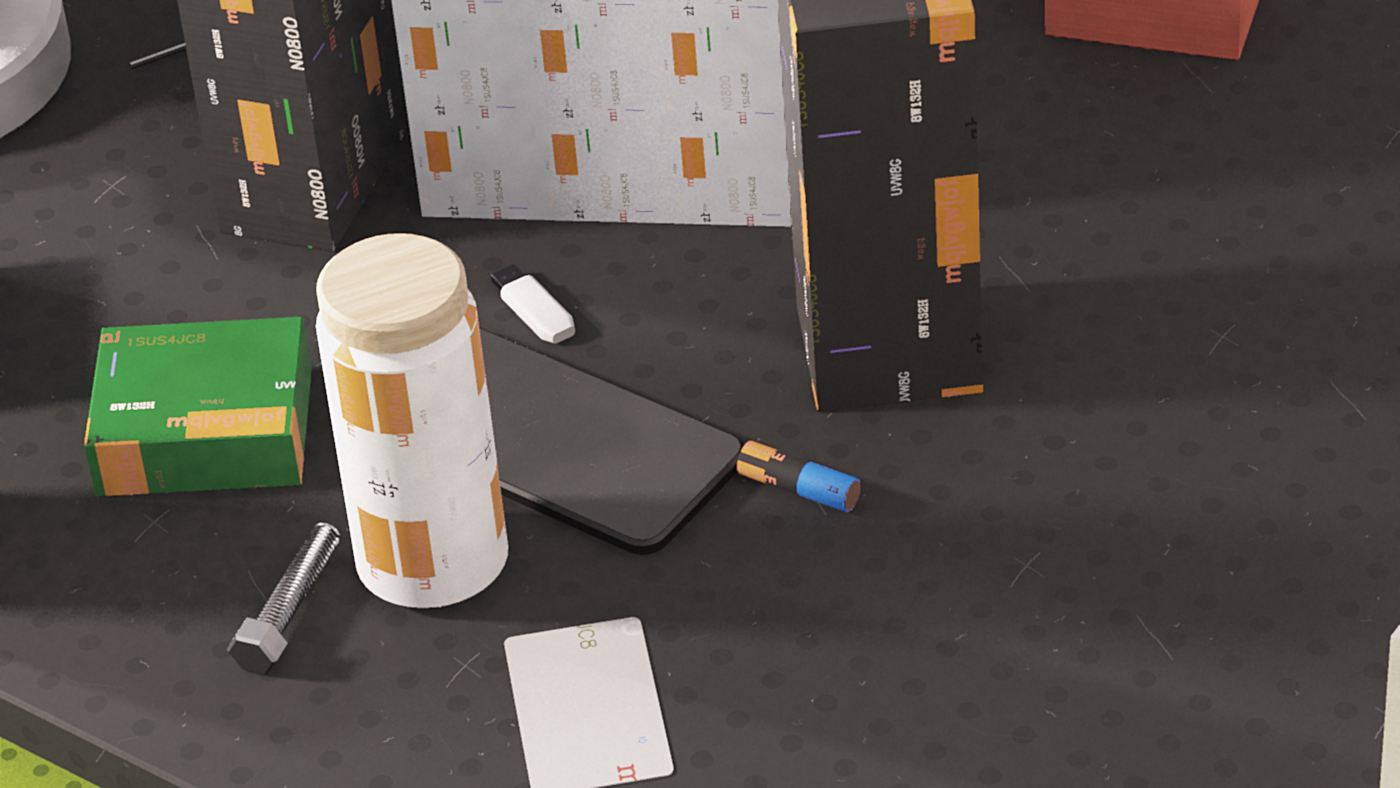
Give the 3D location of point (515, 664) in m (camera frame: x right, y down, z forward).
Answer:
(-0.072, 0.105, 1.576)

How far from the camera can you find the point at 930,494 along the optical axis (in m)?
1.634

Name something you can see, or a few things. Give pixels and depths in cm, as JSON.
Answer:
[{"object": "jar", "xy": [411, 420], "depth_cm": 152.9}]

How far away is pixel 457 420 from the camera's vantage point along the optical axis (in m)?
1.540

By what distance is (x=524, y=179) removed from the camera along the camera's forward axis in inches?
69.48

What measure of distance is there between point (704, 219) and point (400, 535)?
0.265 m

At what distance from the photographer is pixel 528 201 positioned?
1.773 meters

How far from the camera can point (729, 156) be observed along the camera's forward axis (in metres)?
1.742

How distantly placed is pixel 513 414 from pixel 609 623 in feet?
0.408

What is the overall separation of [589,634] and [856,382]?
0.546ft

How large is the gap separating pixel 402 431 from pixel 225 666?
130 millimetres

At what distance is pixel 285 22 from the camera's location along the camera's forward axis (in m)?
1.691

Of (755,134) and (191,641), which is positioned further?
(755,134)

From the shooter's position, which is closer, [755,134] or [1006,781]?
[1006,781]

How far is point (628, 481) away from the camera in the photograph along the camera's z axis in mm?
1639

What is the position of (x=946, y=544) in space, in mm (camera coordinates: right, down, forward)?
(98, 60, 1612)

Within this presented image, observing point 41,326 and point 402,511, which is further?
point 41,326

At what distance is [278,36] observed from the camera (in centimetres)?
169.7
